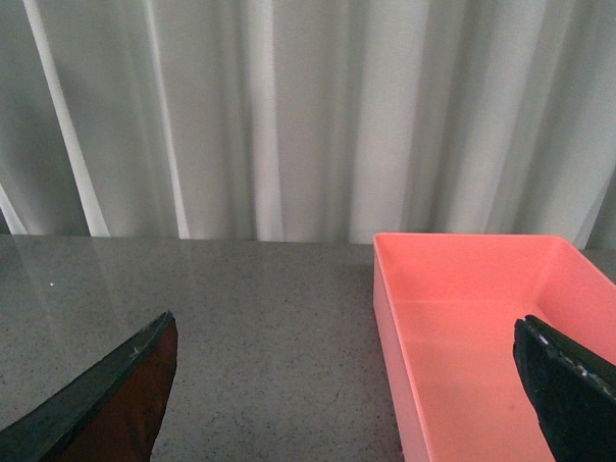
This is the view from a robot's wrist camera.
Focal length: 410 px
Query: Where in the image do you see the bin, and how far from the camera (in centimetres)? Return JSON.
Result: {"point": [478, 331], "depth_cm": 51.7}
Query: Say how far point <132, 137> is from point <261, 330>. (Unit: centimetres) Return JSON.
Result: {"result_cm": 39.3}
